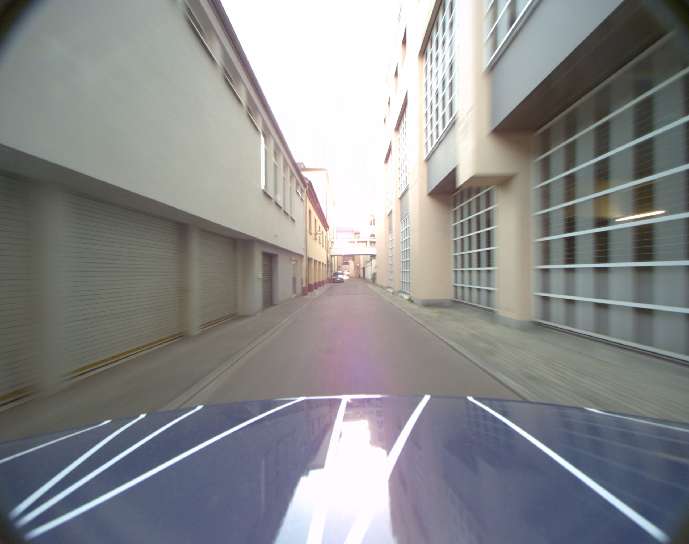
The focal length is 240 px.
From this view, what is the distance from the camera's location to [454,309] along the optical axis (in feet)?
30.7

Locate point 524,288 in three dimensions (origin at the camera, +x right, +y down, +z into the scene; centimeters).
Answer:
(408, 31, 553)

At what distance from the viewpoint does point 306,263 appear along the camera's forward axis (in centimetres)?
1698

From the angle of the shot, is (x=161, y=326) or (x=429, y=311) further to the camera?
(x=429, y=311)

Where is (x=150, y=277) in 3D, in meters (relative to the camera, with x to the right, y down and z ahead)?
(-3.84, 0.06, 4.75)

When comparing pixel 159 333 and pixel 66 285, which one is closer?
pixel 66 285

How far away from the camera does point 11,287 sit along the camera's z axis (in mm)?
2808

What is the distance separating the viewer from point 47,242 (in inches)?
115

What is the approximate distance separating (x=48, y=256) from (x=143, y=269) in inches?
64.8

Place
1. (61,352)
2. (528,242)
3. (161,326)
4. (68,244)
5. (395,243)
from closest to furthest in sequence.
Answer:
(61,352), (68,244), (161,326), (528,242), (395,243)

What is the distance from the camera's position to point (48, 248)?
2958mm

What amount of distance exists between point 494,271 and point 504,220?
161 cm

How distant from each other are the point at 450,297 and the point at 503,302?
392 cm

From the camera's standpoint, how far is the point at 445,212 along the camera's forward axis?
9.86 meters

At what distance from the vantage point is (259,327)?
23.7 feet

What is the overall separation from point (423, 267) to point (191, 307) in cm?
807

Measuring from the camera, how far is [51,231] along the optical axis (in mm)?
2955

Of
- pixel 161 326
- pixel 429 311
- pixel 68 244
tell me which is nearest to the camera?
pixel 68 244

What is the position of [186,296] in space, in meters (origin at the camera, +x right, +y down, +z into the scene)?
(-3.66, 0.51, 5.55)

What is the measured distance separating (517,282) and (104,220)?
8.07 meters

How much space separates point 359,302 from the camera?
12.8 meters

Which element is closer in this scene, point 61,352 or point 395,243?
point 61,352

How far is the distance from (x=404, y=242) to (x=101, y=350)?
13.3 meters
